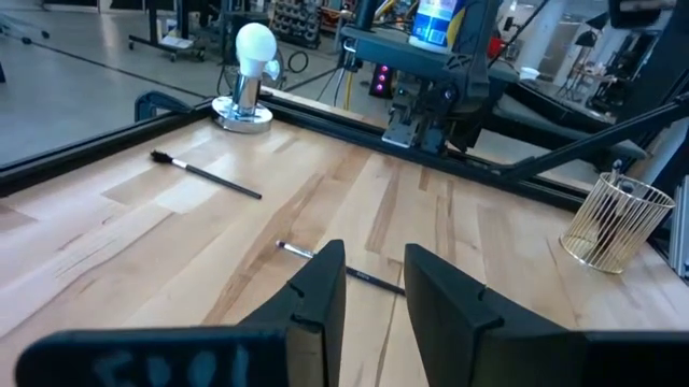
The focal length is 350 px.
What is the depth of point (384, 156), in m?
0.594
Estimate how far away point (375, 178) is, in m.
0.512
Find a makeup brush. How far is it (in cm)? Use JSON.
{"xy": [162, 157], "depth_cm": 41.9}
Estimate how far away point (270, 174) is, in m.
0.454
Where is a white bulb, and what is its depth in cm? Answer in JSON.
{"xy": [256, 44], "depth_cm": 50.3}
